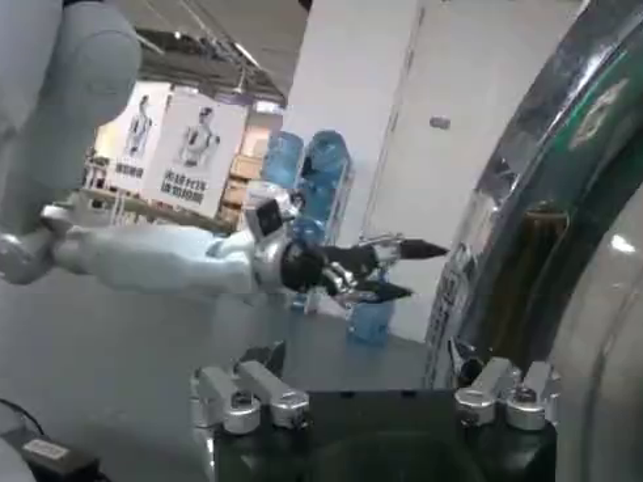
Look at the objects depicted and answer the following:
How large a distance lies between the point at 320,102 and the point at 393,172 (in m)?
0.805

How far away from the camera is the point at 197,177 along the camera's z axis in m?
3.321

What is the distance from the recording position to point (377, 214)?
3.115 meters

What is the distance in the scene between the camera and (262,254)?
63.7cm

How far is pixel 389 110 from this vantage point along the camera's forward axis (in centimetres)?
311.7

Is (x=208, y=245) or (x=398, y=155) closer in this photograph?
(x=208, y=245)

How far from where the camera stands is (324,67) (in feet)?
10.824

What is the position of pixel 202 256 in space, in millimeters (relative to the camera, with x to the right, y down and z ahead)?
(-188, 24, 693)

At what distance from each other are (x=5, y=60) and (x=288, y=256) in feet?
1.208

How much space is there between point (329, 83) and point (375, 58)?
38.9 cm

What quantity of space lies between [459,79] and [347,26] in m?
0.946

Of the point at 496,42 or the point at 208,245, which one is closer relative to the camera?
the point at 208,245

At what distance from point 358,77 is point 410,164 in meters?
0.780

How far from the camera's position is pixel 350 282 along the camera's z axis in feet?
1.844

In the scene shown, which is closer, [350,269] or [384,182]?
[350,269]

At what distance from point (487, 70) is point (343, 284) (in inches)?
113.29

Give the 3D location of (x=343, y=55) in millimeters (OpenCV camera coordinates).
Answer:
(173, -1403, 3245)

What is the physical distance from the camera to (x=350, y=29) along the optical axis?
3.229m

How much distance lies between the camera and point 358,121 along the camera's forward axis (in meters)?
3.200

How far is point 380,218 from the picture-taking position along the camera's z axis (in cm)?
310.5

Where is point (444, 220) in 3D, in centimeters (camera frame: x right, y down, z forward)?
(86.6, -14.2, 295.2)
